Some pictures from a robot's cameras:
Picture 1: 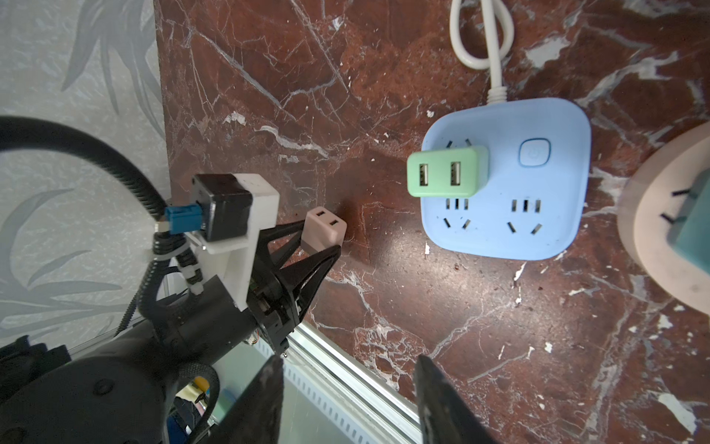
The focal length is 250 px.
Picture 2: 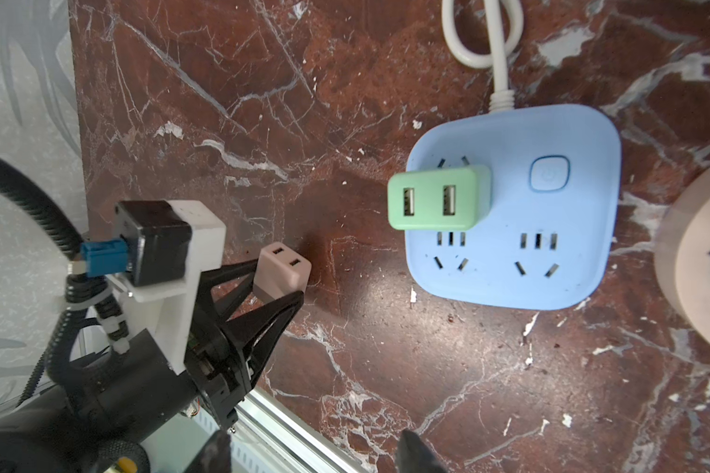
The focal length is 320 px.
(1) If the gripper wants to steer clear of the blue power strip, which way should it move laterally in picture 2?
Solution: left
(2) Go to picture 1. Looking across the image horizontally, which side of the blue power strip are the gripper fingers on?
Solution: left
